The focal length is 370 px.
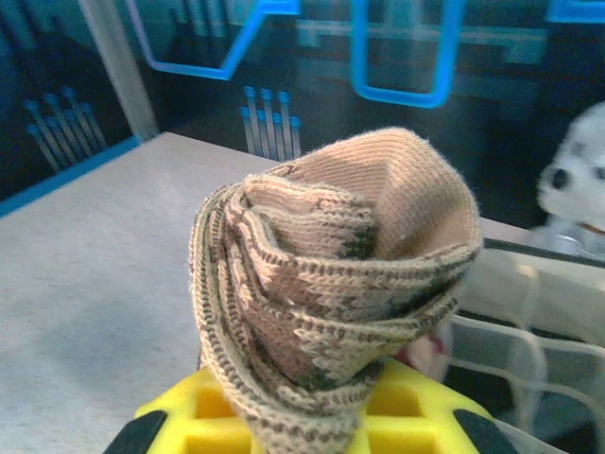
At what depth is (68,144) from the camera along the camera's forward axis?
764 mm

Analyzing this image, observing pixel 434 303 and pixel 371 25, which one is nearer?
pixel 434 303

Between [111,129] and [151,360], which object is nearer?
[151,360]

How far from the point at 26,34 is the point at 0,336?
0.539 metres

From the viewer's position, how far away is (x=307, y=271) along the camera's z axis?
58 millimetres

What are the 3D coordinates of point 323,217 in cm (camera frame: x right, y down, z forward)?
(0.4, -0.3, 7.3)

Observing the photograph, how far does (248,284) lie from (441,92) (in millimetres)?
470

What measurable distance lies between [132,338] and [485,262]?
1.241 ft

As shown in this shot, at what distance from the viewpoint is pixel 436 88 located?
1.513 feet

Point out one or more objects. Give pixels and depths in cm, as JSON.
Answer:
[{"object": "plush toy", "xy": [577, 184], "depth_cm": 29.8}, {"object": "brown-and-tan argyle sock", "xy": [331, 285], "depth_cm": 5.8}]

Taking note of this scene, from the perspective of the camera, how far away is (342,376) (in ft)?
0.209

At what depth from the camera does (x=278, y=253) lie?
2.45 inches

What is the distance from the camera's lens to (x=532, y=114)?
417mm

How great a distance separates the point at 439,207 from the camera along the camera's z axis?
0.242 feet

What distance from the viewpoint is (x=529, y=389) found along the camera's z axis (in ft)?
1.020

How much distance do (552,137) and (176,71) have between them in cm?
65.1

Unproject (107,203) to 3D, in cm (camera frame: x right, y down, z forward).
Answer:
(-33.9, -4.7, 63.4)

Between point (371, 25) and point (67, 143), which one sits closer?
point (371, 25)
